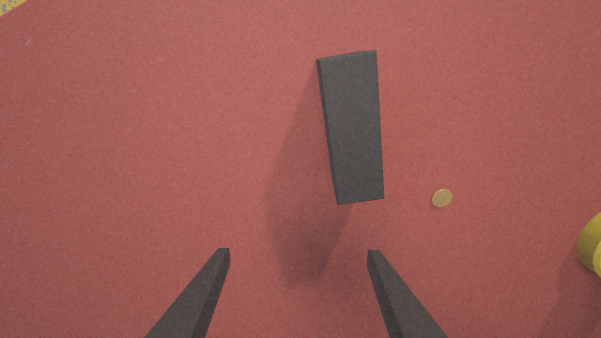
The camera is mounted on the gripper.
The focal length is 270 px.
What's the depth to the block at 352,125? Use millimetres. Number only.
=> 175
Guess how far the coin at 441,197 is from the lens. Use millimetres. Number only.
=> 251
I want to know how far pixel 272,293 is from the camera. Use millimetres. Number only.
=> 305
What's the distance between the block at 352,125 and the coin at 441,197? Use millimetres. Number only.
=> 136
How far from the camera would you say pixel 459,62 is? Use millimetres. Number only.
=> 208
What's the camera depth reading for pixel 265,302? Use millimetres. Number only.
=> 311
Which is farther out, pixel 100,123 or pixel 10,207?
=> pixel 10,207
